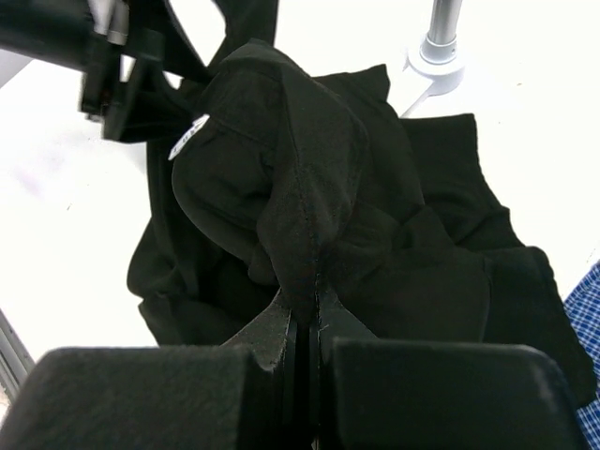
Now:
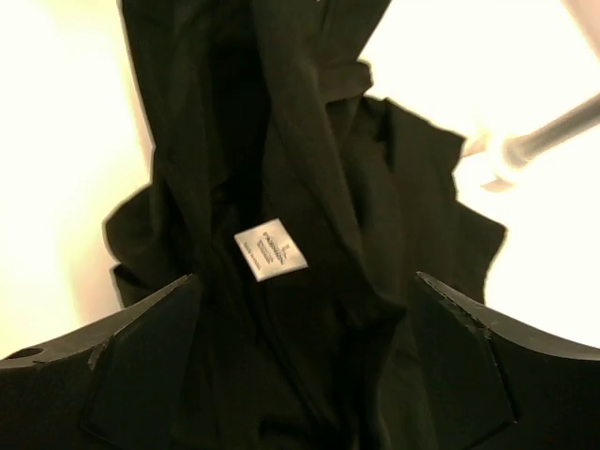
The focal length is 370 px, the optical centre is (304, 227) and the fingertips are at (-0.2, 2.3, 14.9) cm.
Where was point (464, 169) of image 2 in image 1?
[400, 89]
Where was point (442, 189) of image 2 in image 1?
[378, 117]
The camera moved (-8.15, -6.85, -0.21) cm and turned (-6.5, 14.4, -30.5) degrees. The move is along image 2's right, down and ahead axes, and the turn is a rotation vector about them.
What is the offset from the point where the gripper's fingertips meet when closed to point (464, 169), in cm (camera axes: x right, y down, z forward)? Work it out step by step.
Match in image 1: (400, 89)
Lens distortion: small
Corrected for the turn = (400, 89) rotated by (6.5, -14.4, 30.5) degrees = (377, 94)
Disparity in x = 377 − 464 = -87 px
Pixels from centre = 377 − 304 = 73 px
Depth = (focal length × move right − pixels from centre × move ahead) ÷ disparity = (370 × (-8.15) − 73 × (-0.21)) ÷ (-87) = (-3015.5 − (-15.33)) ÷ (-87) = -3000.17 ÷ (-87) = 34.5 cm
Right of the camera = (x − centre x) × depth ÷ focal length = (464 − 304) × 34.5 ÷ 370 = 14.9 cm
Down from the camera = (y − centre y) × depth ÷ focal length = (169 − 227) × 34.5 ÷ 370 = -5.4 cm
From the fingertips = (right, down, depth) − fingertips = (14.9, -5.4, 34.5) − (-0.2, 2.3, 14.9) = (15.1, -7.7, 19.6) cm
Between the fingers? no
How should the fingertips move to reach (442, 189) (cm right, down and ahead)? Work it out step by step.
Match in image 1: (378, 117)
Lens distortion: small
Corrected for the turn = (378, 117) rotated by (6.5, -14.4, 30.5) degrees = (345, 106)
Disparity in x = 345 − 442 = -97 px
Pixels from centre = 345 − 304 = 41 px
Depth = (focal length × move right − pixels from centre × move ahead) ÷ disparity = (370 × (-8.15) − 41 × (-0.21)) ÷ (-97) = (-3015.5 − (-8.61)) ÷ (-97) = -3006.89 ÷ (-97) = 31.0 cm
Right of the camera = (x − centre x) × depth ÷ focal length = (442 − 304) × 31.0 ÷ 370 = 11.6 cm
Down from the camera = (y − centre y) × depth ÷ focal length = (189 − 227) × 31.0 ÷ 370 = -3.2 cm
From the fingertips = (right, down, depth) − fingertips = (11.6, -3.2, 31.0) − (-0.2, 2.3, 14.9) = (11.8, -5.5, 16.1) cm
Between the fingers? no
